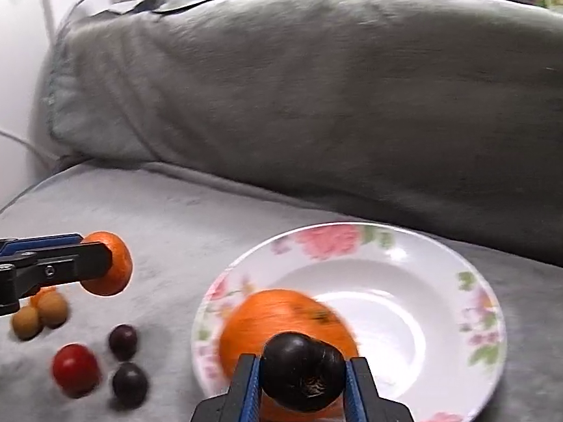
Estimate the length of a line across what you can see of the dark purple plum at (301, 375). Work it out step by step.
Actual size ≈ 2.4 cm
Edge pixels: (291, 411), (312, 337)
Apparent size = √((312 - 291)² + (411 - 337)²) = 77 px
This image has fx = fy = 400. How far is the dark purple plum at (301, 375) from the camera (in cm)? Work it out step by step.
Depth = focal length × actual size / apparent size = 400 × 2.4 / 77 = 12.5 cm
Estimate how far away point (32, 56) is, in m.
0.410
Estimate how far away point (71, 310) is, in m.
0.285
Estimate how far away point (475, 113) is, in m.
0.254
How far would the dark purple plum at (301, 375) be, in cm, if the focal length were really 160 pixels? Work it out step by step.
Depth = focal length × actual size / apparent size = 160 × 2.4 / 77 = 5.0 cm
